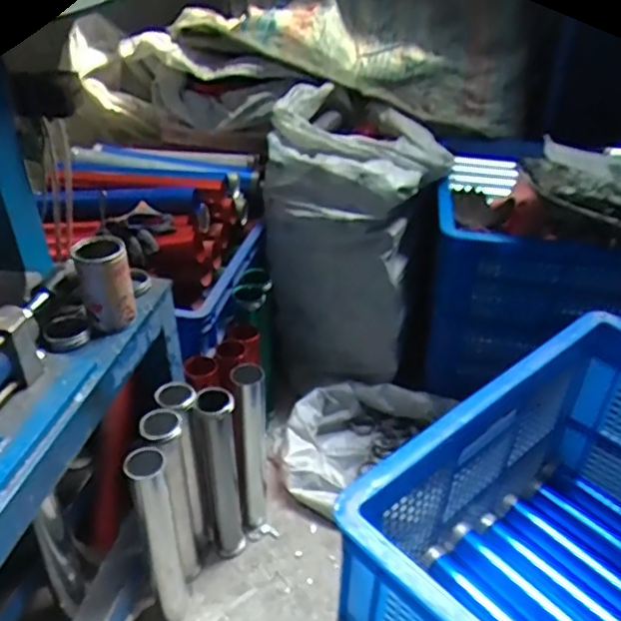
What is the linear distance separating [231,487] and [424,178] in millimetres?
679

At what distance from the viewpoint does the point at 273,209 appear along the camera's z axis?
1.221 m

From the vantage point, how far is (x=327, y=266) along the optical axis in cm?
122.2

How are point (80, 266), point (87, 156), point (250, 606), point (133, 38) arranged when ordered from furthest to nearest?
point (133, 38)
point (87, 156)
point (250, 606)
point (80, 266)

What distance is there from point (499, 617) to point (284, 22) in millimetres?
1308

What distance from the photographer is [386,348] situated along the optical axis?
4.206 ft

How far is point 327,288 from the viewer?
1246 mm

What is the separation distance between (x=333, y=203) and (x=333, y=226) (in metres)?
0.046

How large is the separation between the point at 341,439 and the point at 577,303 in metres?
0.525

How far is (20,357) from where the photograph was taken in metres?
0.667

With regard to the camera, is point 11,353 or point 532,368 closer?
point 11,353

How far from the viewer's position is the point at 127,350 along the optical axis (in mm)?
798

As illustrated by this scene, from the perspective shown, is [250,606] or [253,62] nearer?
[250,606]

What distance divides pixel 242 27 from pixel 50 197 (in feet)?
2.381

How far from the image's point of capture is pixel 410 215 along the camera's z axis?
1.175 m

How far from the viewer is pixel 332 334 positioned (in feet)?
4.263

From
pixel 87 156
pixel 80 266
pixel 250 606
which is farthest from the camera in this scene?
pixel 87 156

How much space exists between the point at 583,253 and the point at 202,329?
0.627 m

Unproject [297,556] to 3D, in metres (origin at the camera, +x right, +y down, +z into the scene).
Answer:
(-0.024, 0.439, 1.073)

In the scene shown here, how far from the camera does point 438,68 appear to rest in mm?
1437

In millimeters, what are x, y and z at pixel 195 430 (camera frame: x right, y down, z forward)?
(-180, 188, 938)

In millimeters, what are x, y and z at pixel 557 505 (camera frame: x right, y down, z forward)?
(374, 296, 912)

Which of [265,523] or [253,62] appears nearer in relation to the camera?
[265,523]
